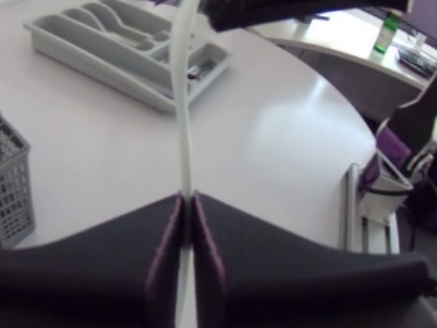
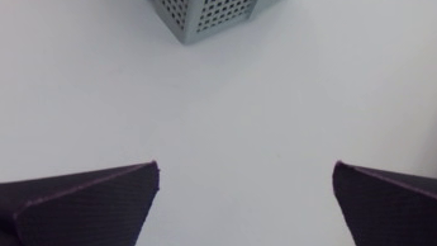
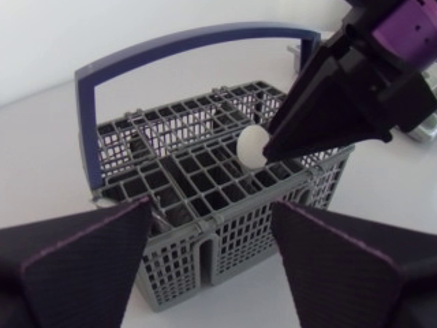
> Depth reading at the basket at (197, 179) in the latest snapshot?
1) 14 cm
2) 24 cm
2) 24 cm
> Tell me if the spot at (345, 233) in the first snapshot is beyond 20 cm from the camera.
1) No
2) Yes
2) Yes
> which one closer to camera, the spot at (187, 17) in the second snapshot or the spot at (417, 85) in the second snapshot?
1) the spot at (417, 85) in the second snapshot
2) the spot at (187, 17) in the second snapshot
2) the spot at (187, 17) in the second snapshot
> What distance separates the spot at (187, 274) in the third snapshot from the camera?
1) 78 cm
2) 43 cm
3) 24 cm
3) 24 cm
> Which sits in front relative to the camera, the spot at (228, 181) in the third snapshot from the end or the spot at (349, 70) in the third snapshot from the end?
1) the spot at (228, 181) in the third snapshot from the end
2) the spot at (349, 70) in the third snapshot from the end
1) the spot at (228, 181) in the third snapshot from the end
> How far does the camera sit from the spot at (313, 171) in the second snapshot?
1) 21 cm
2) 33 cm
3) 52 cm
1) 21 cm
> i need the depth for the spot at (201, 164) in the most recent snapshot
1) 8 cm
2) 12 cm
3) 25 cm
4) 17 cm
3) 25 cm
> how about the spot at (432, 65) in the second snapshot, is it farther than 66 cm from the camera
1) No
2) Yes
1) No
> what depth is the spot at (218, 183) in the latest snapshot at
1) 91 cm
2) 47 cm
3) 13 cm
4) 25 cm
4) 25 cm
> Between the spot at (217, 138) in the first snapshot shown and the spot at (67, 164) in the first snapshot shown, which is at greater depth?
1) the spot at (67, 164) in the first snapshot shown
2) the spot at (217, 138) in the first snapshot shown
2) the spot at (217, 138) in the first snapshot shown
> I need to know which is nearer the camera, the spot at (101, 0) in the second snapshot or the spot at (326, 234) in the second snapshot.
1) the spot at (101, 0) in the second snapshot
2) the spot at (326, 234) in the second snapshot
2) the spot at (326, 234) in the second snapshot
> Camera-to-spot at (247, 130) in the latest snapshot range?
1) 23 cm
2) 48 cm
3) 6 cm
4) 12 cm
1) 23 cm
